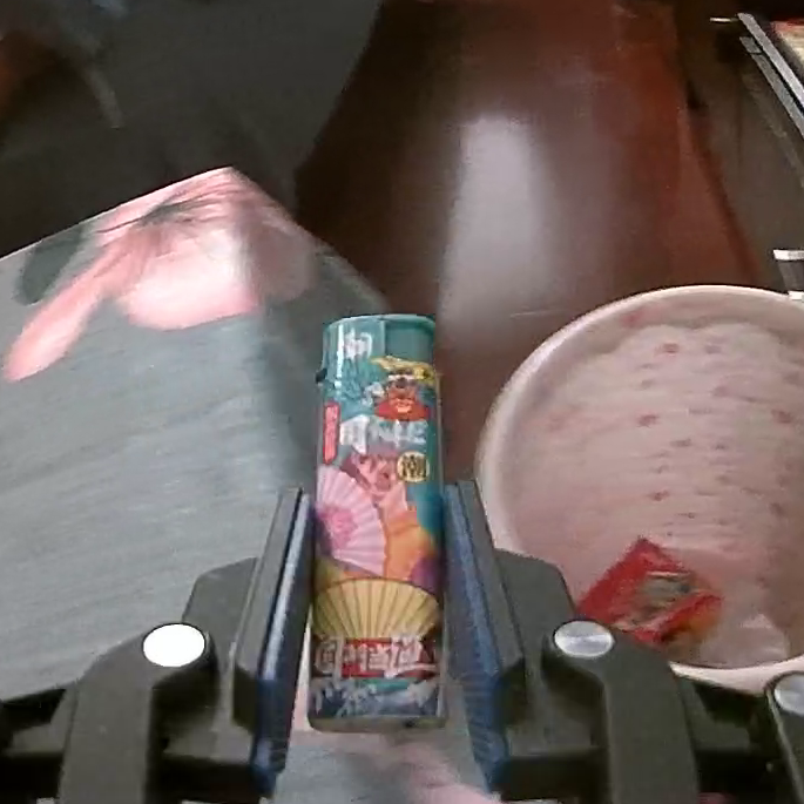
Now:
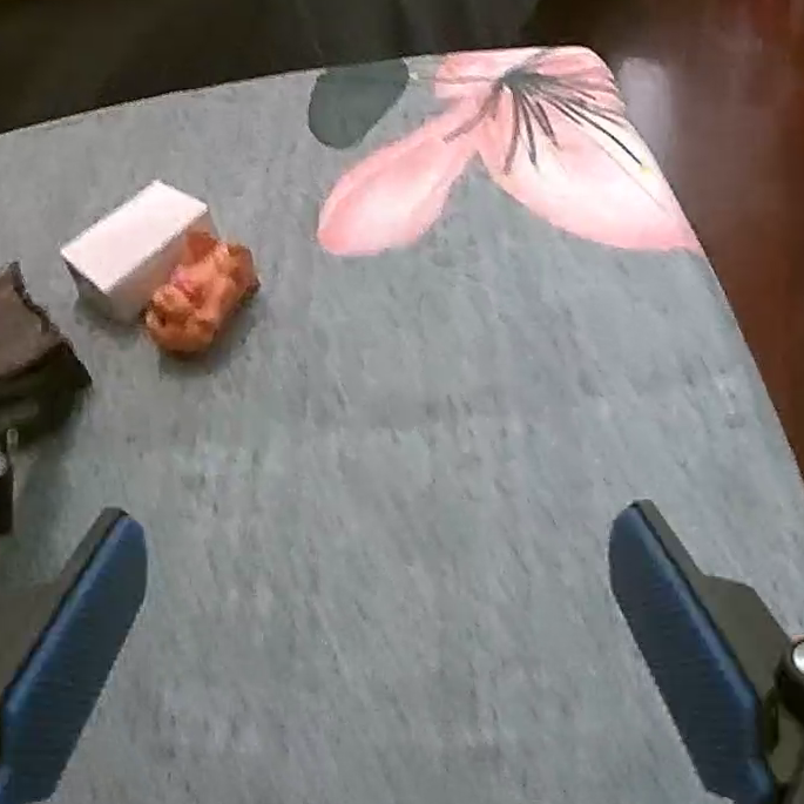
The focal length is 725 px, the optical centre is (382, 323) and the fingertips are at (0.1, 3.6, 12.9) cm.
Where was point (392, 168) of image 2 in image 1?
[61, 307]
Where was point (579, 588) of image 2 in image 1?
[109, 561]
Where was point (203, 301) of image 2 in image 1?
out of view
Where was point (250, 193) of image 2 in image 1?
out of view
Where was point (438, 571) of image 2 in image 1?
[39, 564]
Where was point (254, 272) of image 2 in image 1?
out of view
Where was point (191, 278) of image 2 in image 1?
out of view
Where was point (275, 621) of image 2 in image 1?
out of view
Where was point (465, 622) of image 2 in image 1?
[48, 592]
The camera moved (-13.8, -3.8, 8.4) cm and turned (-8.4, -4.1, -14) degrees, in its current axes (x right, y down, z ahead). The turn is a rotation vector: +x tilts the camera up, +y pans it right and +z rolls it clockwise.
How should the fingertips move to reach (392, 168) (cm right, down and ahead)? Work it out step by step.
Same point in image 1: (61, 307)
Lens distortion: too large to triangulate
Depth by eye ~ 27.8 cm
Right of the camera = (x - centre x) * depth / focal length = (392 - 382) * 27.8 / 725 = 0.4 cm
Down from the camera = (y - centre y) * depth / focal length = (168 - 323) * 27.8 / 725 = -5.9 cm
From the fingertips = (right, down, depth) - fingertips = (0.4, -5.9, 27.8) - (0.1, 3.6, 12.9) = (0.3, -9.5, 14.9) cm
Would the fingertips close on that exact spot? no
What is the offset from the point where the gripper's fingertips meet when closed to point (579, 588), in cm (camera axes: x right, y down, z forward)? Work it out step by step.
Same point in image 1: (109, 561)
Lens distortion: too large to triangulate
Depth by eye ~ 15.9 cm
Right of the camera ~ 4.7 cm
Down from the camera ~ 6.3 cm
From the fingertips = (right, down, depth) - fingertips = (4.7, 6.3, 15.9) - (0.1, 3.6, 12.9) = (4.6, 2.7, 3.0) cm
Would the fingertips close on that exact spot? no
